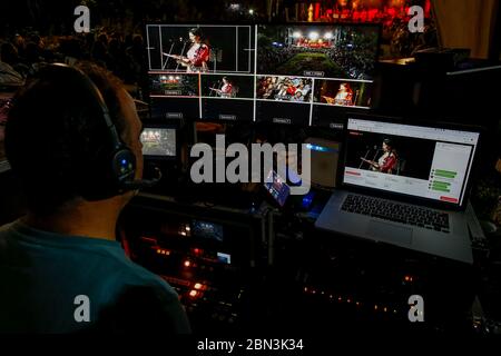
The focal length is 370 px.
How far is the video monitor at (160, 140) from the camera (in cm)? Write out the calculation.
Opposite edges: (140, 141), (176, 141)
Real size ≈ 16.3 cm
Apparent size = 176 - 140 = 36 px
Distance from the camera = focal length × real size / apparent size = 370 × 16.3 / 36 = 167.5 cm
